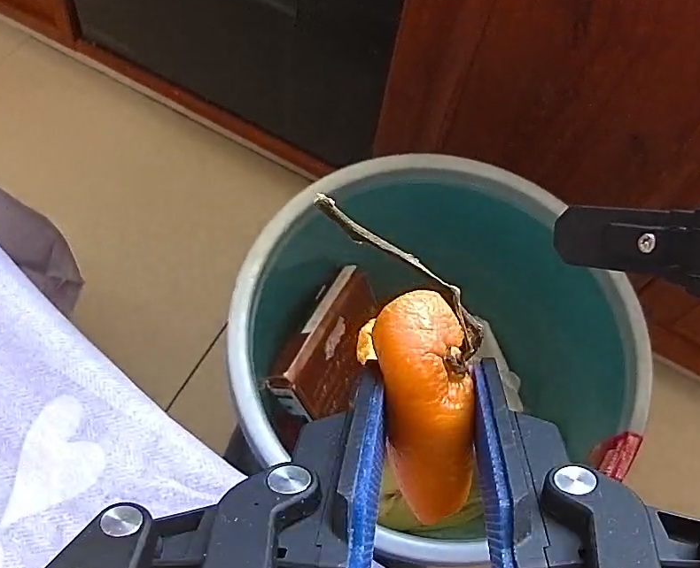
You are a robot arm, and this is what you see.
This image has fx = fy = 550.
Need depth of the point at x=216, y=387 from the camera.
around 69.0 cm
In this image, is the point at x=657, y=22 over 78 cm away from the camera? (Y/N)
N
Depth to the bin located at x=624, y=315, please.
around 28.9 cm
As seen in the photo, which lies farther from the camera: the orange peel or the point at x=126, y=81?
the point at x=126, y=81
